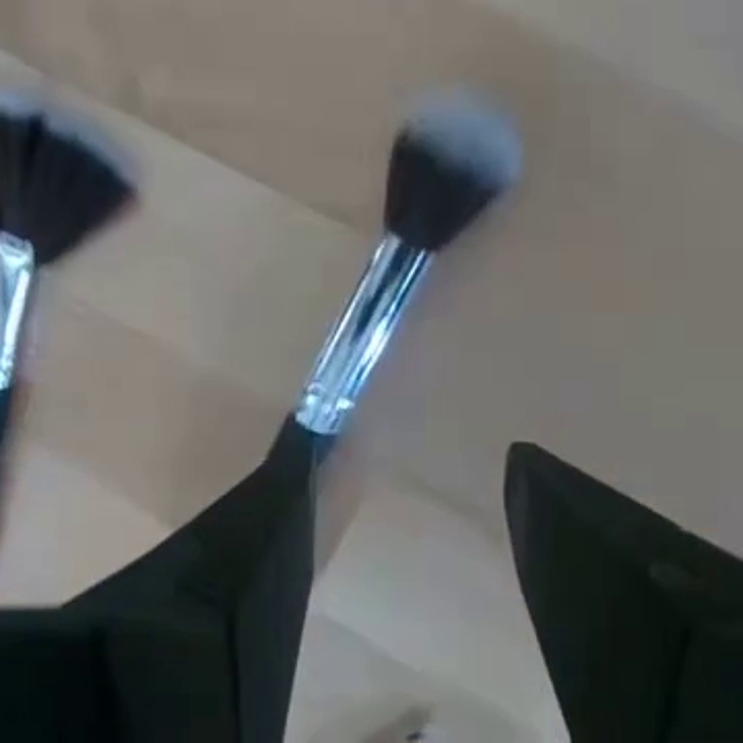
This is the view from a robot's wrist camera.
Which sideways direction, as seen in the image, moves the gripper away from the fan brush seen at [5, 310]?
right
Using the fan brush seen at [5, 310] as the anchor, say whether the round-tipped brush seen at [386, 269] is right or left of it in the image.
right
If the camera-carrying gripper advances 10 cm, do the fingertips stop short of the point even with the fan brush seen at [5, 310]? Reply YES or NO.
NO
